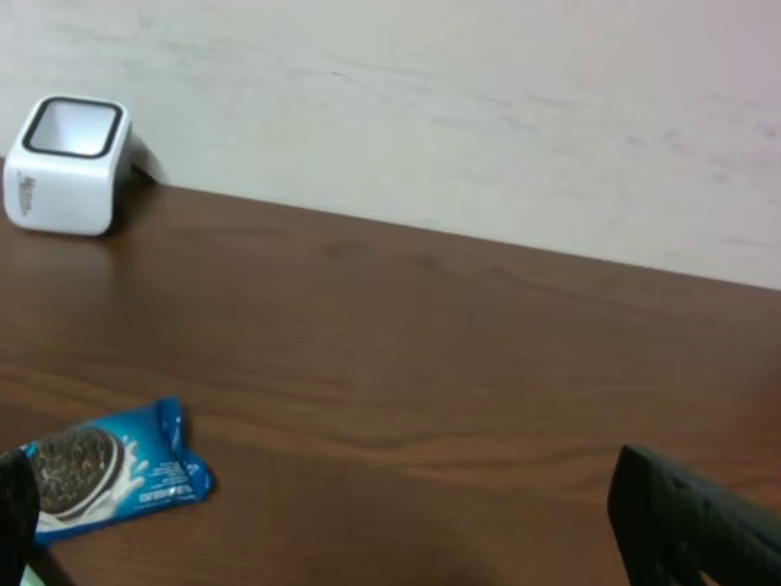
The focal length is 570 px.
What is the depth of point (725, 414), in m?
0.412
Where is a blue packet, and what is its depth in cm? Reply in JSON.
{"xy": [118, 470], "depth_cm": 25.6}
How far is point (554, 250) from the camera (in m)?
0.618
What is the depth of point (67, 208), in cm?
47.1
